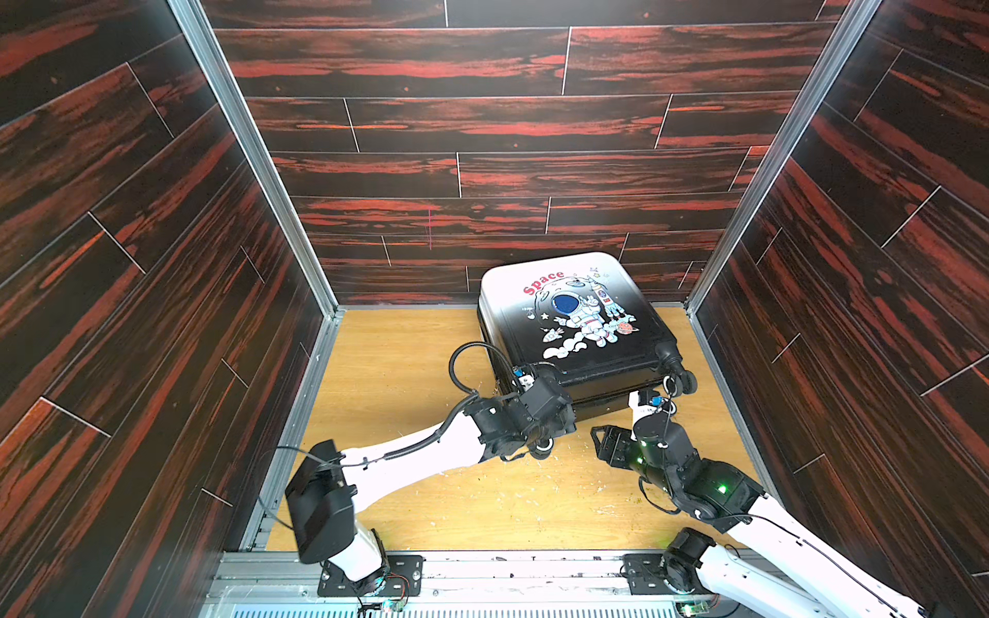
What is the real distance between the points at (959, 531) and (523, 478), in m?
0.691
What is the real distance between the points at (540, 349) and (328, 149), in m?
0.660
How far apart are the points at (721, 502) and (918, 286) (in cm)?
47.8
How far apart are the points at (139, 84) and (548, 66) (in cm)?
69.3
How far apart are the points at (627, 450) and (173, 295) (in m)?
0.831
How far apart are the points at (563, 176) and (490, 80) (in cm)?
26.5
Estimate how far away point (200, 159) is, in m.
0.723
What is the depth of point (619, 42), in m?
0.710
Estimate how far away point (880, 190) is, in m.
0.643
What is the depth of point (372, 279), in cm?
116.4
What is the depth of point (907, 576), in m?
0.620
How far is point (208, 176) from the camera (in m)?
0.730
